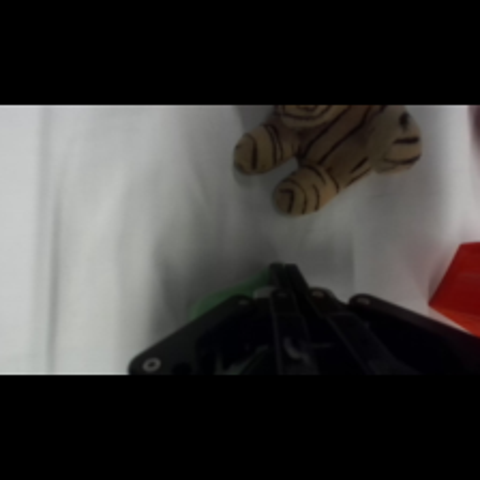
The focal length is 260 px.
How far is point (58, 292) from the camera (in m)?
0.172
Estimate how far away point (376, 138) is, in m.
0.123
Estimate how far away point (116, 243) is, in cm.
17.6
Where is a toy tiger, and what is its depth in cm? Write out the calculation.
Position in the image: (335, 146)
Edges: (236, 160), (418, 160)
Span in the image = 418 - 236 = 182 px
Physical span: about 9.9 cm
Depth = focal length * physical span / span in the image = 260 * 9.9 / 182 = 14.1 cm
